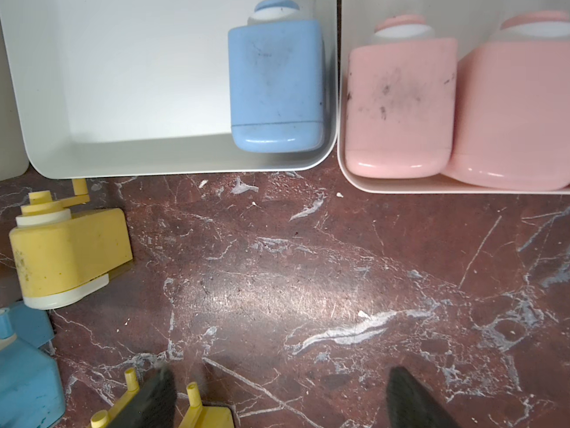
In a mirrored, selfie-style preview of this shot, which way from the end pink sharpener located at column 402, row 72 is the light blue pencil sharpener located at column 275, row 48: left or right? Right
If you trim the photo inward from its left edge, which gets cut off first, the light blue pencil sharpener located at column 275, row 48 or the end pink sharpener located at column 402, row 72? The light blue pencil sharpener
